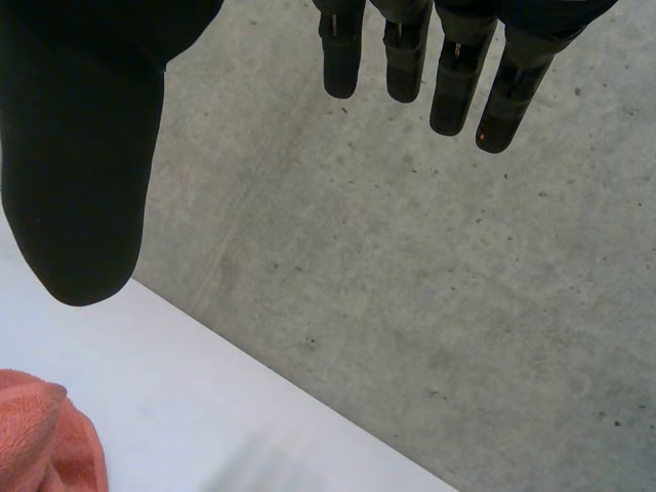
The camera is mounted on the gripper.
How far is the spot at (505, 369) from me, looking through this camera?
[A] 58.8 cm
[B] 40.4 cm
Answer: A
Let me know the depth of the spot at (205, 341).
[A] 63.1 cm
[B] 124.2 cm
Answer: A
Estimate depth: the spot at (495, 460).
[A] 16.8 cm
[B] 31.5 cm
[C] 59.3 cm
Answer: C
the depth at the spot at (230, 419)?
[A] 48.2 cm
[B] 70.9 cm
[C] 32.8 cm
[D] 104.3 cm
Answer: A
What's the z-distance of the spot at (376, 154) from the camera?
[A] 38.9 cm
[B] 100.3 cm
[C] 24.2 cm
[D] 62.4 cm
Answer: D
